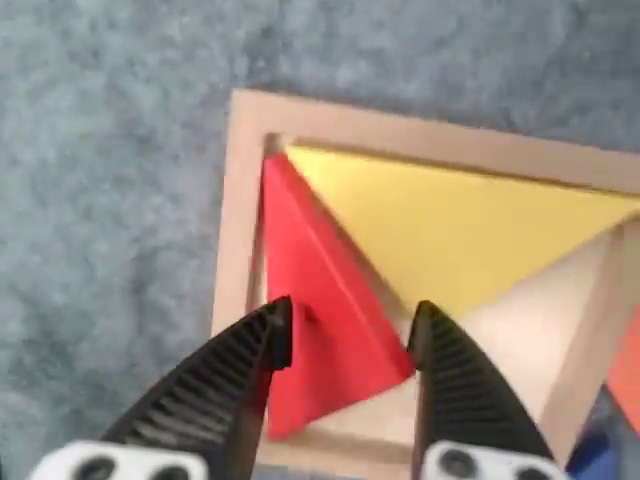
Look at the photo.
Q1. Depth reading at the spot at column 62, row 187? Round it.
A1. Approx. 6 inches.

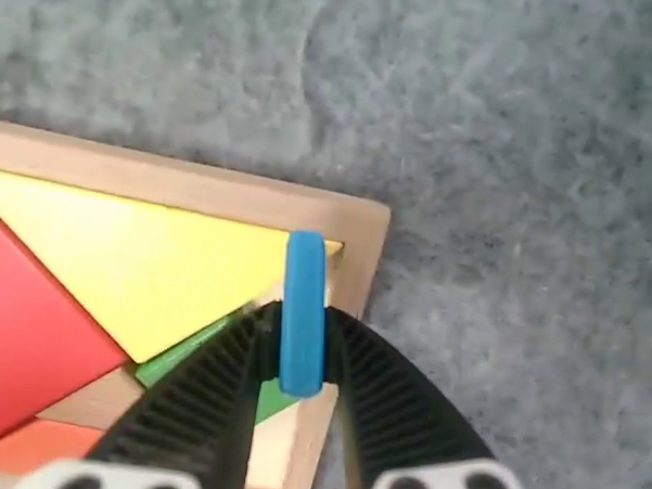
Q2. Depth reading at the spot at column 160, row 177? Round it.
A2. Approx. 5 inches.

